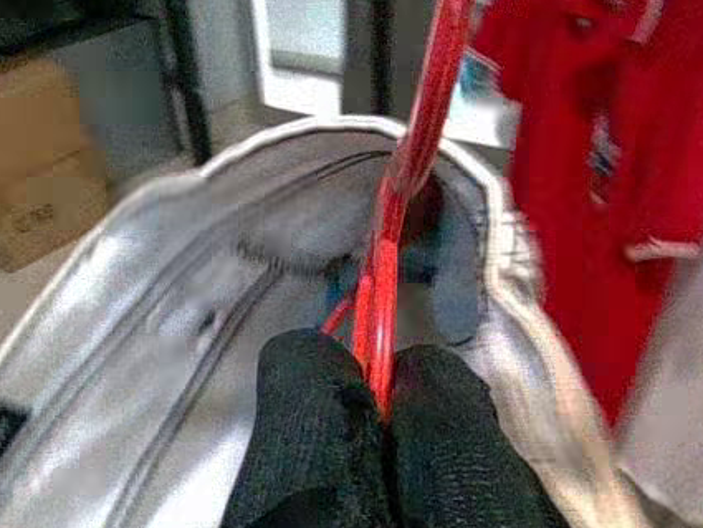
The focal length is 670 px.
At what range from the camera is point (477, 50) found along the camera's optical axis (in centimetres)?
90.7

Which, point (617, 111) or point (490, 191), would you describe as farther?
point (617, 111)

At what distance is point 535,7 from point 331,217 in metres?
0.670

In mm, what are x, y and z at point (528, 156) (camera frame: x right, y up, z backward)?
(212, 129, -825)

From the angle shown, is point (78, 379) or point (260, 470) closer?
point (260, 470)

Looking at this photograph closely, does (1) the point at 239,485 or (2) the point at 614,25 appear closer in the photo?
(1) the point at 239,485

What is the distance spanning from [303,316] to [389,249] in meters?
0.100

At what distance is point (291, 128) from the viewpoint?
16.6 centimetres

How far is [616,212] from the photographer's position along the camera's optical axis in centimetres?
68.5

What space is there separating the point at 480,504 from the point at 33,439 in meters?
0.166

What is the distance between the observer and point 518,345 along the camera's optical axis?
121 mm

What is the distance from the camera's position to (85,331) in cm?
18.7

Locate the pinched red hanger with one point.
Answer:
(387, 267)

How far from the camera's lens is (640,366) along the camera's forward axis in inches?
31.64

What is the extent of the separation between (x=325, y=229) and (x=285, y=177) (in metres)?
0.024

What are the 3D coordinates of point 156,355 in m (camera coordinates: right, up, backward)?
(-0.059, -0.027, -0.197)

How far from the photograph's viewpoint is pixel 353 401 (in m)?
0.073

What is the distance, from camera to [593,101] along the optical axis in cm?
70.7
